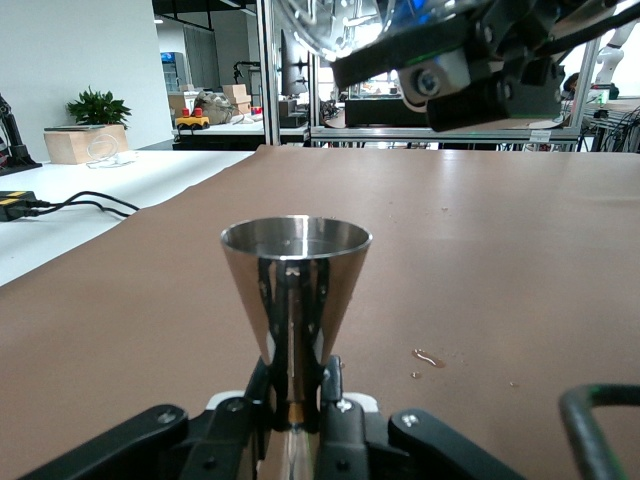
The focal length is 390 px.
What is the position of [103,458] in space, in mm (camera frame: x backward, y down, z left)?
(-93, 52, 53)

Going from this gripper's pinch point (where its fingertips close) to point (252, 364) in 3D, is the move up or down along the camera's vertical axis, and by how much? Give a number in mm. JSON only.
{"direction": "down", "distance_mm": 34}

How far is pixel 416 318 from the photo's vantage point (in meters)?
0.367

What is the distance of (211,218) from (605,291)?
550mm

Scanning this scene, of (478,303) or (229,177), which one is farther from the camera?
(229,177)

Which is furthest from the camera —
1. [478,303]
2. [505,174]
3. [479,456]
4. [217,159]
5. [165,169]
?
[217,159]

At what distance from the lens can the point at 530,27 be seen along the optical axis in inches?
7.79

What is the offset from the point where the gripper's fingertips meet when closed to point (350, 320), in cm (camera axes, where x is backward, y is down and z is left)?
(-20.1, 0.9, -3.6)

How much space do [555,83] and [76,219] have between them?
0.729 m

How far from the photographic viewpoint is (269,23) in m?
1.143

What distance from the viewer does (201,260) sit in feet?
1.625

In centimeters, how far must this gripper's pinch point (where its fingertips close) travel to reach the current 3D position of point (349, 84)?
15.8

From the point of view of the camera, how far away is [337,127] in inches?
72.77

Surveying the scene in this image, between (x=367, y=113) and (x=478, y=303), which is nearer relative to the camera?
(x=478, y=303)

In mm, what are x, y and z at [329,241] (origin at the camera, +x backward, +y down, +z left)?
(-135, -1, -2)

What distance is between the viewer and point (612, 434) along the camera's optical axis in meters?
0.244

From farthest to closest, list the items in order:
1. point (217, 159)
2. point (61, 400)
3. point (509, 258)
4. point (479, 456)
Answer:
point (217, 159) → point (509, 258) → point (61, 400) → point (479, 456)

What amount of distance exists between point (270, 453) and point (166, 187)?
30.98 inches

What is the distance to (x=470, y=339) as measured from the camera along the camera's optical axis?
0.334 meters

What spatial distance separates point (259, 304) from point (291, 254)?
0.032m

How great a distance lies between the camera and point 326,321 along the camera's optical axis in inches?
4.34

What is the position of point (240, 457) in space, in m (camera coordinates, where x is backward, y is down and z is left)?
(-0.089, 0.049, 0.019)

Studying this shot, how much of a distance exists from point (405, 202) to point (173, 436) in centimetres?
64.5

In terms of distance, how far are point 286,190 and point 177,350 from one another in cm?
52.0

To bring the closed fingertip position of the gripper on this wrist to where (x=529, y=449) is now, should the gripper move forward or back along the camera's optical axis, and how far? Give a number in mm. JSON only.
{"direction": "forward", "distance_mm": 70}

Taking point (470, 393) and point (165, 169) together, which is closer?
point (470, 393)

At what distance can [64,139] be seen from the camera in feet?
3.770
